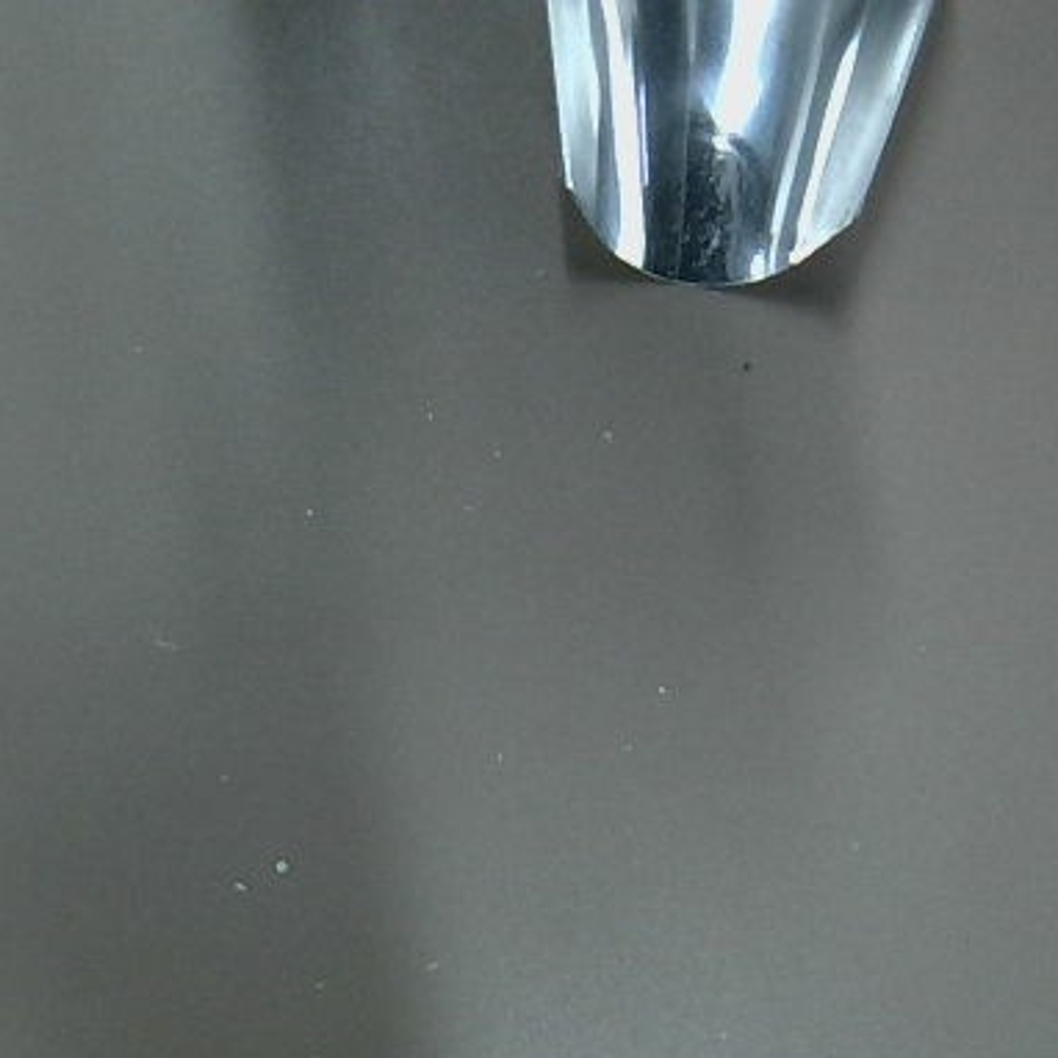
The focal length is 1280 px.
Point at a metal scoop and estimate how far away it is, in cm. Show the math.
Position in the image: (721, 123)
Edges: (563, 142), (884, 142)
Span in the image = 884 - 563 = 321 px
Real span ≈ 7.2 cm
Distance = focal length * real span / span in the image = 1280 * 7.2 / 321 = 28.7 cm
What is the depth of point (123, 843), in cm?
31.2
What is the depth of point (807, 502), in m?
0.314
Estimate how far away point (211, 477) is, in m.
0.310
